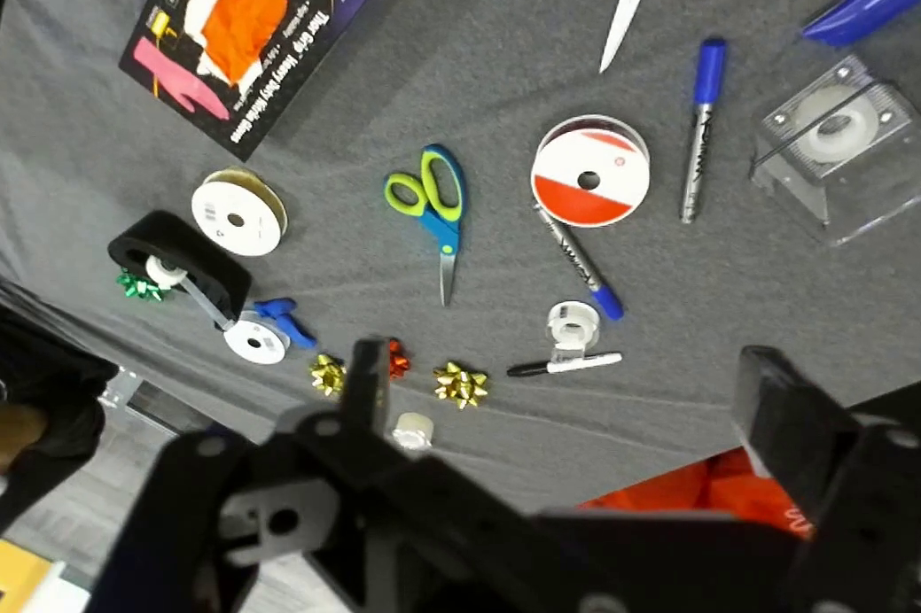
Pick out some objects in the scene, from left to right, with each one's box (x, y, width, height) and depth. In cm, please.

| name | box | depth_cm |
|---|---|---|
| black tape dispenser | [108, 211, 144, 119] | 73.3 |
| gold ribbon spool | [203, 167, 85, 70] | 68.3 |
| green and blue scissors | [384, 144, 82, 162] | 66.3 |
| red and white ribbon spool | [531, 115, 119, 113] | 59.1 |
| blue marker | [533, 203, 91, 118] | 68.4 |
| blue marker | [680, 38, 47, 185] | 51.1 |

